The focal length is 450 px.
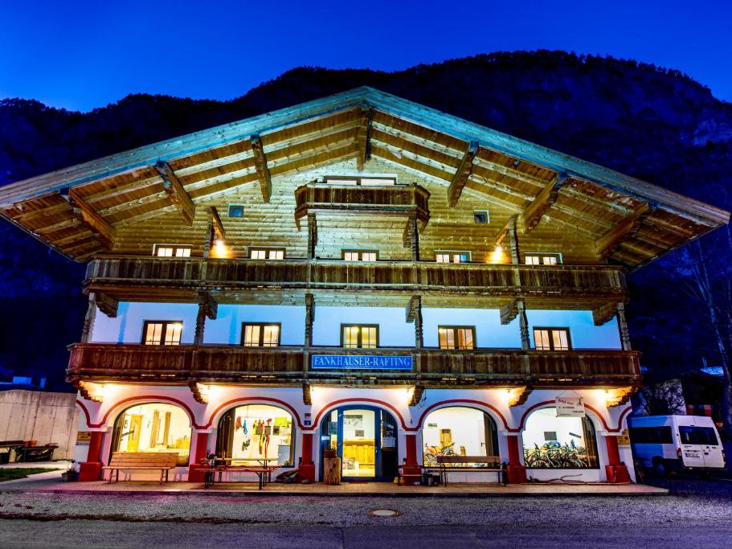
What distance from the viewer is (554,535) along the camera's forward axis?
941 cm

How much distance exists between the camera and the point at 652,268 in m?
47.7

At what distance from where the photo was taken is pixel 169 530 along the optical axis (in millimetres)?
9258

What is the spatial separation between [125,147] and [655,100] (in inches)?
2957

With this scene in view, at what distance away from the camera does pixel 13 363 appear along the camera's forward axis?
5377 cm

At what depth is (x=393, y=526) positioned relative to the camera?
10.2 m

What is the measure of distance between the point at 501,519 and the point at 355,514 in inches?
141

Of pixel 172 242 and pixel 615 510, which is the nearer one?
pixel 615 510

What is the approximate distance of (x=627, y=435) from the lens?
1846 centimetres

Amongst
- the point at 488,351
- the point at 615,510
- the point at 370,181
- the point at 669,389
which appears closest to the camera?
the point at 615,510

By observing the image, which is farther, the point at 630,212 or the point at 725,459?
the point at 725,459

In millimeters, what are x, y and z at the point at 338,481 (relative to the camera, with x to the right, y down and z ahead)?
(-1019, 7655, 16696)

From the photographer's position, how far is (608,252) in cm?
2071

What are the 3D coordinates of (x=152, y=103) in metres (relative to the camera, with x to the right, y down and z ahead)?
(-33.58, -26.87, 70.09)

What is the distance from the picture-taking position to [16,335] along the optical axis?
56.4 meters

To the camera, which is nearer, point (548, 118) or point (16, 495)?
point (16, 495)

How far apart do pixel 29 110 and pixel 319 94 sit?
4861 cm

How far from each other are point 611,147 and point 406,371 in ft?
173

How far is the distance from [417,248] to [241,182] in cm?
872

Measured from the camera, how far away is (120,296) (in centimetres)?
1852

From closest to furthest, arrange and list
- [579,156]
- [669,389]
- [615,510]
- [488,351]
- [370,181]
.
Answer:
[615,510] < [488,351] < [370,181] < [669,389] < [579,156]

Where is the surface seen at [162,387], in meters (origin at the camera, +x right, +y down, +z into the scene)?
(-8.03, 4.47, 17.64)

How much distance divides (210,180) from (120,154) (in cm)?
387
